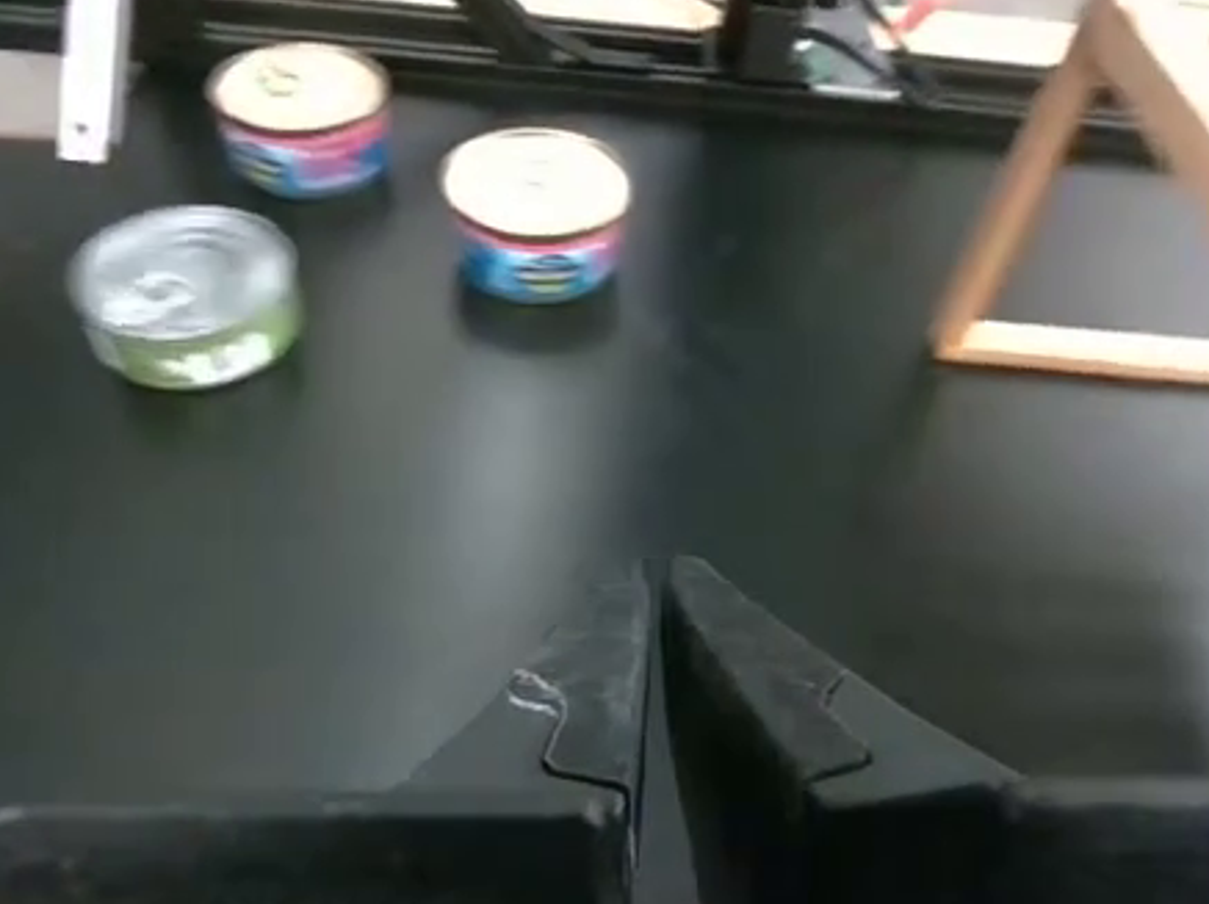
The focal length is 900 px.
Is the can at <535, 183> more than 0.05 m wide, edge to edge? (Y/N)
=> Y
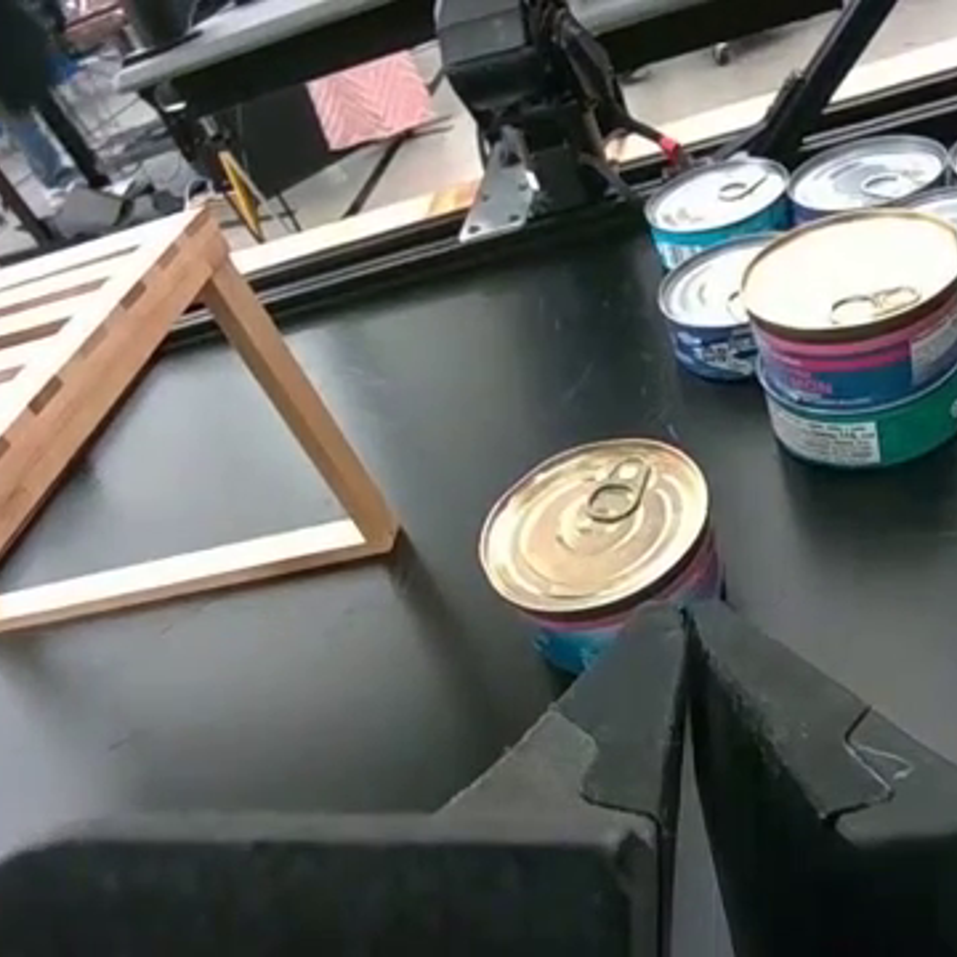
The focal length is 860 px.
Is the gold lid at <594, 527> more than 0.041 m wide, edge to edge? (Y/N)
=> Y
